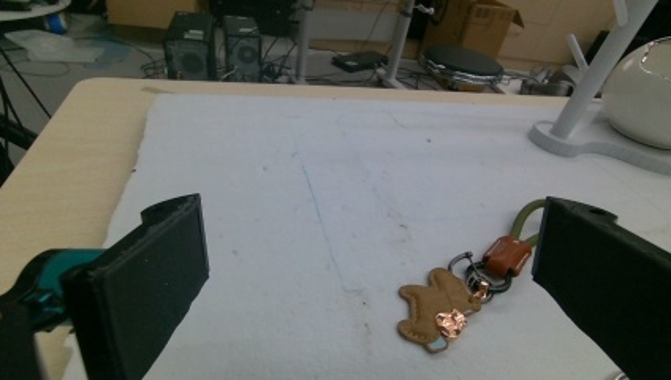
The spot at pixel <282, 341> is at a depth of 17.6 centimetres.
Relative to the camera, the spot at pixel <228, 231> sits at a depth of 22.6 centimetres.
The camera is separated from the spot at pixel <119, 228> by 21.4 centimetres.
